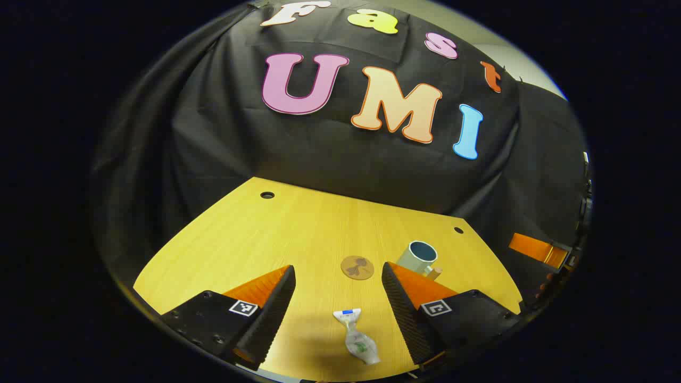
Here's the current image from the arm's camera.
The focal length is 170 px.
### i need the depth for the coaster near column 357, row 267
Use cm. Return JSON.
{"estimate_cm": 36.0}

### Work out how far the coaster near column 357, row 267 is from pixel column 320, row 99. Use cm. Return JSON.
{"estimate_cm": 59.6}

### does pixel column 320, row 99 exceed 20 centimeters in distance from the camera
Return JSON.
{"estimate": true}

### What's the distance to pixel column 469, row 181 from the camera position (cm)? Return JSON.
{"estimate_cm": 64.2}

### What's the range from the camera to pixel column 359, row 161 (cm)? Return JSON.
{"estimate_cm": 63.2}

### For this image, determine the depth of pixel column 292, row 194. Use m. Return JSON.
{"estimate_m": 0.623}

